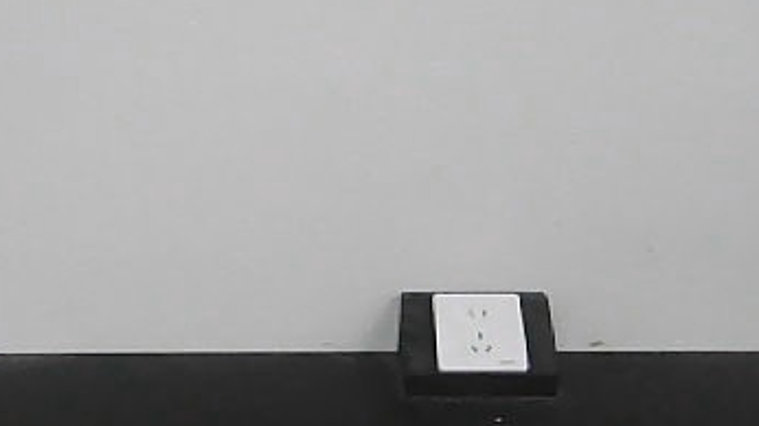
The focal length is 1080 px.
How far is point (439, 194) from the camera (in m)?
1.04
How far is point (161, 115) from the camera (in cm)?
100.0
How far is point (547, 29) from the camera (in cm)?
97.4
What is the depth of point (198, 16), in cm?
96.5
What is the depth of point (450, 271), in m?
1.07
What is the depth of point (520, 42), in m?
0.98
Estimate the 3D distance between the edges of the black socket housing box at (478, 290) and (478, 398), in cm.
10.8
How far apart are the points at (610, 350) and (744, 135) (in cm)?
24.5
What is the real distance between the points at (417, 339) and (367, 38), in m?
0.28
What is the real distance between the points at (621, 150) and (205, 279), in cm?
42.1
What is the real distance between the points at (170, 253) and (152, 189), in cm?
6.8
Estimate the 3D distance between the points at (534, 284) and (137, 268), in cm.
39.3
